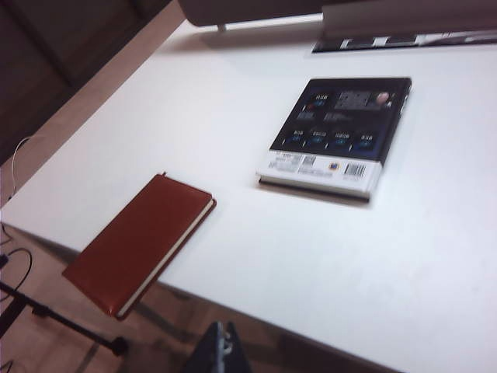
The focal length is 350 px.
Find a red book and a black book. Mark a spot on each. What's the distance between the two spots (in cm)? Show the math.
Red book: pixel (140, 242), depth ≈ 53.2 cm
Black book: pixel (338, 132), depth ≈ 54.7 cm
Difference across the image ≈ 34.5 cm
Depth difference = 54.7 - 53.2 = 1.5 cm
Total distance = √(difference across the image² + depth difference²) = √(34.5² + 1.5²) = 34.5 cm
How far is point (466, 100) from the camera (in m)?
0.54
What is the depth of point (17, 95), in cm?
270.8
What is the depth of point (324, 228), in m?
0.47
